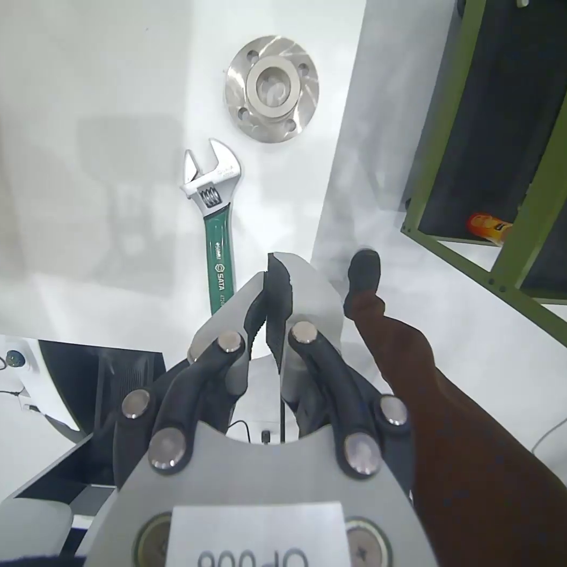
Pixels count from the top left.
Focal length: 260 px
What gripper opening do I need for the round steel flange at [271, 79], in inches? No need to be exact. 2
Could you work out the distance between the wrench at [209, 189] and the round steel flange at [271, 79], in inches? No need to be exact. 3
Give me the range from the camera to the wrench at [209, 189]. Use inches. No need to be exact. 7
